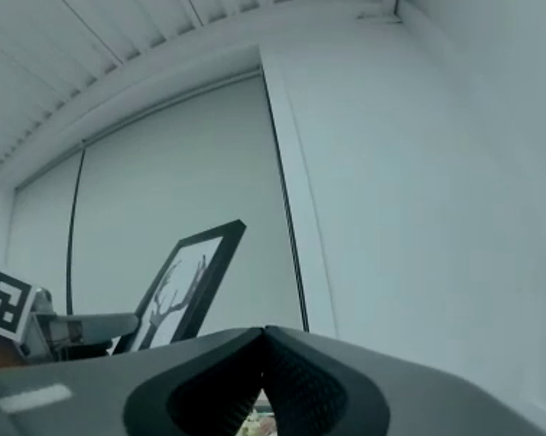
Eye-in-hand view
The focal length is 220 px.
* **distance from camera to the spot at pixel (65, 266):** 1.27 m.
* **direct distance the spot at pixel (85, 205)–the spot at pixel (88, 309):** 0.78 m.
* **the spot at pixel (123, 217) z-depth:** 1.23 m.
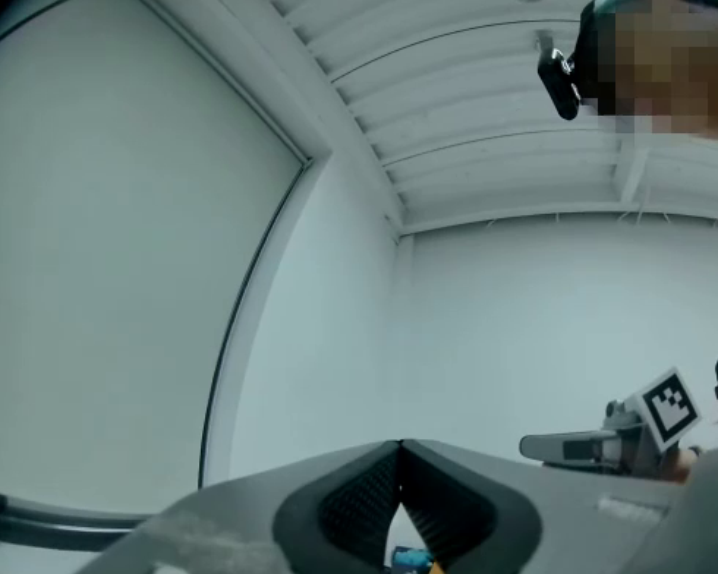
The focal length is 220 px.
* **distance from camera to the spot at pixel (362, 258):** 1.45 m.
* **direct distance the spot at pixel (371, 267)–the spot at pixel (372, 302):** 0.24 m.
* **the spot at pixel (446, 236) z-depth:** 1.64 m.
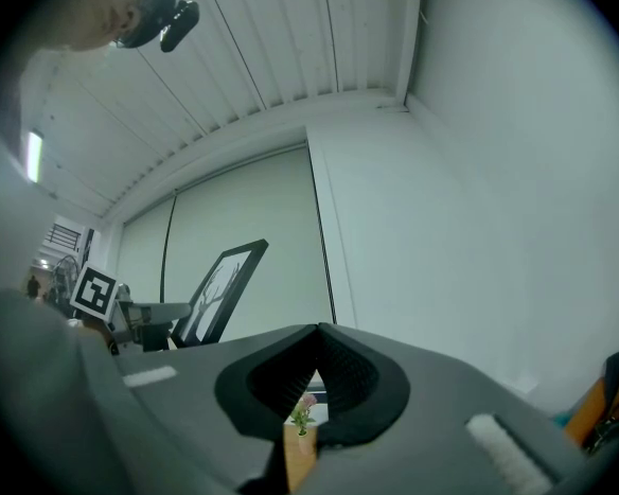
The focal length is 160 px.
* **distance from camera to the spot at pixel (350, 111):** 1.09 m.
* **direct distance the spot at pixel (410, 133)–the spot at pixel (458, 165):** 0.45 m.
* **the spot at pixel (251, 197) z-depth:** 1.27 m.
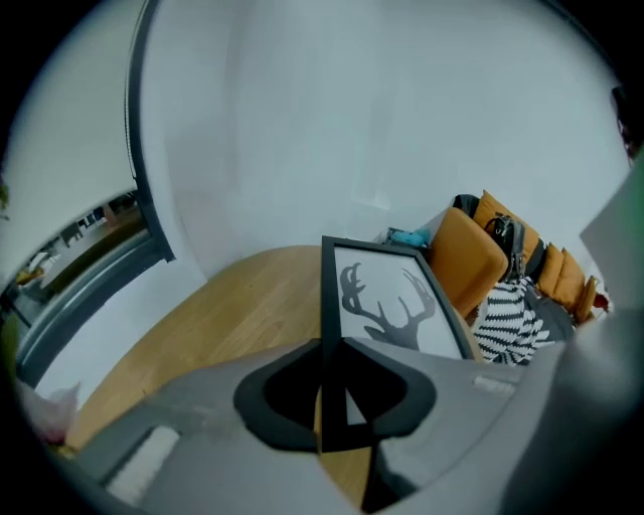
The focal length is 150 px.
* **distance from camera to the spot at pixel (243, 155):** 0.24 m.
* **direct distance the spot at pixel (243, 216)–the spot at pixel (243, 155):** 0.13 m.
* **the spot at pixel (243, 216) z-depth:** 0.31 m.
